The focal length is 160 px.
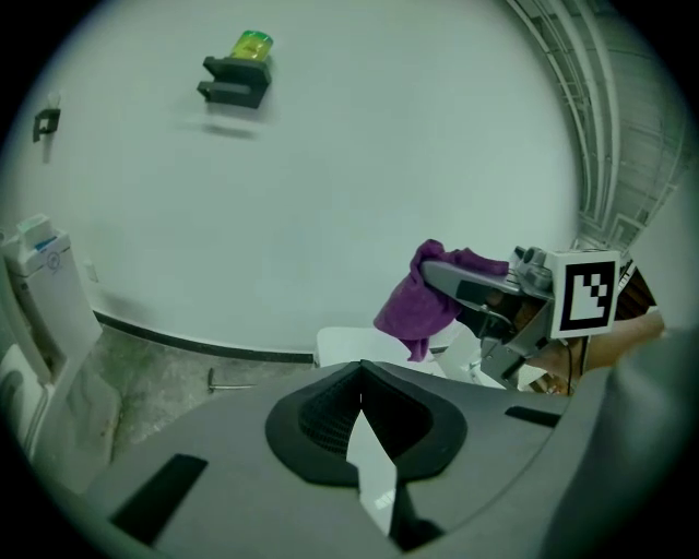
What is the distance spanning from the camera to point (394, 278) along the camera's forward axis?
2.403 ft

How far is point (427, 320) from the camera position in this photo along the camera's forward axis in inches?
7.03

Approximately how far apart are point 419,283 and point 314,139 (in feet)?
1.573

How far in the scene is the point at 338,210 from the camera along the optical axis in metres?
0.506

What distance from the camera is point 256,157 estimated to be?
0.355m

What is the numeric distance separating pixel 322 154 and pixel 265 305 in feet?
1.889

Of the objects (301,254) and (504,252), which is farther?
(504,252)

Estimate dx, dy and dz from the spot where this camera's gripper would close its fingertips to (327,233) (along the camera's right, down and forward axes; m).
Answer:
(-0.097, -0.203, 0.427)

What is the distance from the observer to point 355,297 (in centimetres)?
72.5

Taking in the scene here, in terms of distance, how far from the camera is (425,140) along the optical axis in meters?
0.445

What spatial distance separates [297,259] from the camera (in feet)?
1.820

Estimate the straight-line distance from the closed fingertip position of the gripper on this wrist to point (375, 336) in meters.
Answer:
0.457

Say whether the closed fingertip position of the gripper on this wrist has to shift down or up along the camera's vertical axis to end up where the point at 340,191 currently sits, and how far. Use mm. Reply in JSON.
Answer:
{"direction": "up", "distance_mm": 321}

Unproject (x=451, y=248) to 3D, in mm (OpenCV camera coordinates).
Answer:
(484, -146, 741)

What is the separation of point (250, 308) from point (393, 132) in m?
0.821

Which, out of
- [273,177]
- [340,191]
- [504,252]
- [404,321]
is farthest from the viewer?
[504,252]

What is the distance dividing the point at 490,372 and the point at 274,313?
0.710m

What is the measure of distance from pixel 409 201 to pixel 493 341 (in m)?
0.549

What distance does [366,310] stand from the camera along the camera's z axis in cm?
79.0

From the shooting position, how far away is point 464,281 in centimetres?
14.1

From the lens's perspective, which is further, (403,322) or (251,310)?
(251,310)

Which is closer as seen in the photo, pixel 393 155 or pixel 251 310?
pixel 393 155

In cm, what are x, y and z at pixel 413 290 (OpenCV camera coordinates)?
(6.6, 1.5, 17.6)

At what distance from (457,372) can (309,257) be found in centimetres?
89.5

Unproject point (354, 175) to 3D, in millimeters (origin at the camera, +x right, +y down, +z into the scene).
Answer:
(2, -317, 461)

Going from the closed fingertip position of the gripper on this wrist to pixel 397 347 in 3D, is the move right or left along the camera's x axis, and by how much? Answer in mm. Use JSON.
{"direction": "right", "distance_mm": 140}

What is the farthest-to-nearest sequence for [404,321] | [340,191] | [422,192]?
[422,192] → [340,191] → [404,321]
